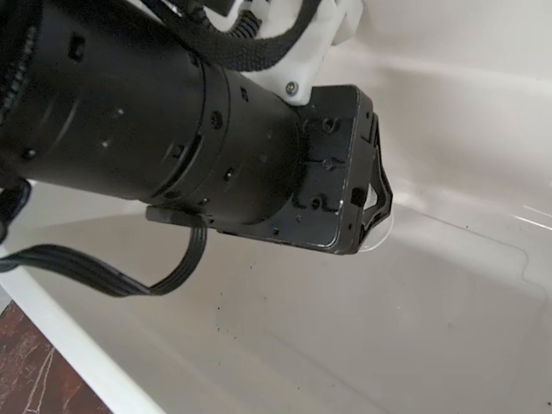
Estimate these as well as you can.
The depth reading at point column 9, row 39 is 10 cm.
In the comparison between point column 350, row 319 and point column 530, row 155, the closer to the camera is point column 530, row 155.
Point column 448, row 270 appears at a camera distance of 30 cm.
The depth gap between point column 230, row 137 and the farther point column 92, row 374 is 3 cm.
